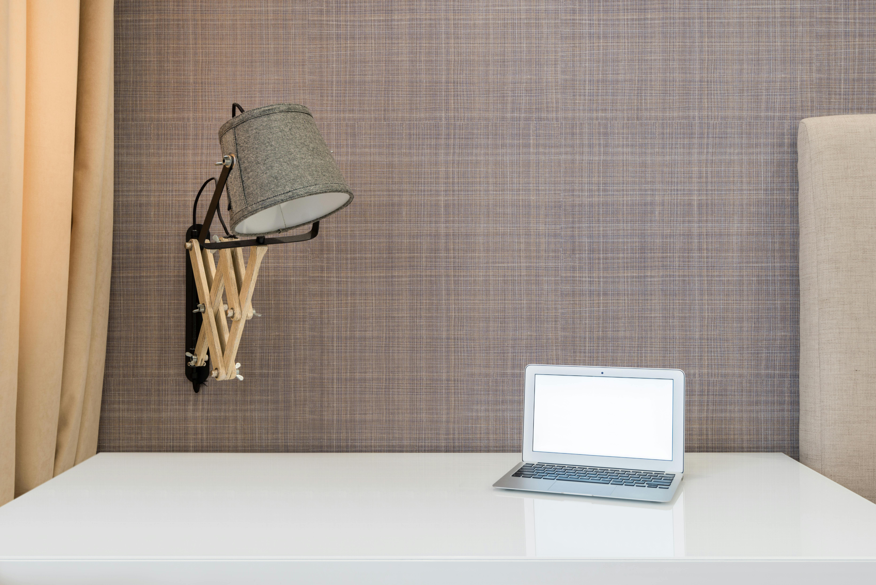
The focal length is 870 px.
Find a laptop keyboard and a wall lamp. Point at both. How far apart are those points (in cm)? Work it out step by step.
Laptop keyboard: pixel (596, 475), depth ≈ 158.4 cm
Wall lamp: pixel (259, 211), depth ≈ 152.7 cm
Offset in the image plane ≈ 76.2 cm
Depth offset = 158.4 − 152.7 = 5.7 cm
Distance = √(offset in the image plane² + depth offset²) = √(76.2² + 5.7²) = 76.4 cm
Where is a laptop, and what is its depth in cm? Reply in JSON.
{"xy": [602, 432], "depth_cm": 165.3}
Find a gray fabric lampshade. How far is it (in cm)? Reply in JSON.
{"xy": [280, 170], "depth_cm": 148.8}
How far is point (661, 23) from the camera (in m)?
1.848
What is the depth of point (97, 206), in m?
1.767
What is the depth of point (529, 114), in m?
1.852
